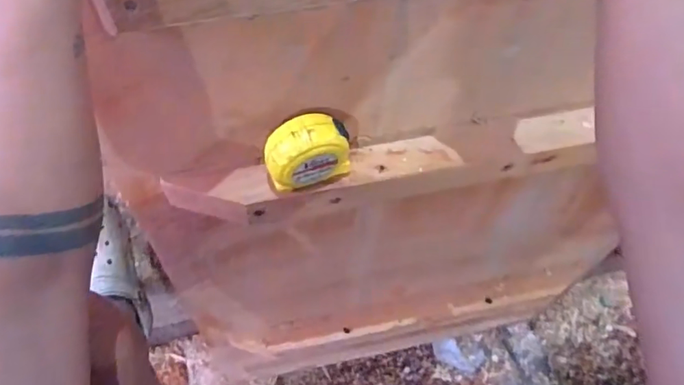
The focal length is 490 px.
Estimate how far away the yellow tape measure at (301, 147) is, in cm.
45.8
